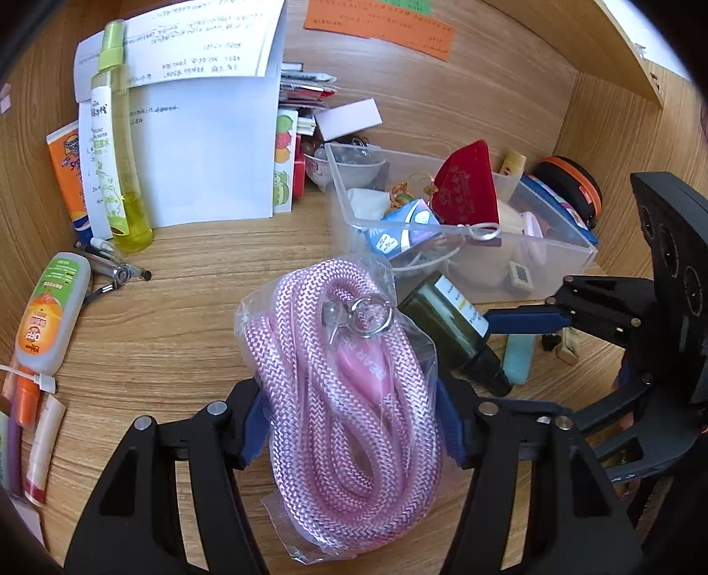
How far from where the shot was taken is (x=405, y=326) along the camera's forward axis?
0.11 meters

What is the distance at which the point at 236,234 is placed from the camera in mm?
236

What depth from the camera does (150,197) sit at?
20.3cm

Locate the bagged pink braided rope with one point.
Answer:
(354, 398)

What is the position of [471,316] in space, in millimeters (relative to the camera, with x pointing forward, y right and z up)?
(143, 66, -17)

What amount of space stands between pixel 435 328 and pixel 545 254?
5.04 inches

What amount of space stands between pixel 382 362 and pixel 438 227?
0.287 ft

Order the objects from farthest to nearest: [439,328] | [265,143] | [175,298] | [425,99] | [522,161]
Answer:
[522,161] > [425,99] > [265,143] > [175,298] > [439,328]

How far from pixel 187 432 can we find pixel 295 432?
36 mm

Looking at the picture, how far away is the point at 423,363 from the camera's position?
0.340 ft

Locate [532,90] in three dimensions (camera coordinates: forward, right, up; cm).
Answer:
(31.7, 32.7, 36.0)

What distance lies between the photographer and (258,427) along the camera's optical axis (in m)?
0.08

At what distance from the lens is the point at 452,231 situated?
0.15 metres

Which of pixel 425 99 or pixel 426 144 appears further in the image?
pixel 426 144

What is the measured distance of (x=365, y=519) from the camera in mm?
66

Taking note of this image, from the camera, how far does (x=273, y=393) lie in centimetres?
8.5

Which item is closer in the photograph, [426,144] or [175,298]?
[175,298]

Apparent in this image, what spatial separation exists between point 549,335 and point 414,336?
165mm
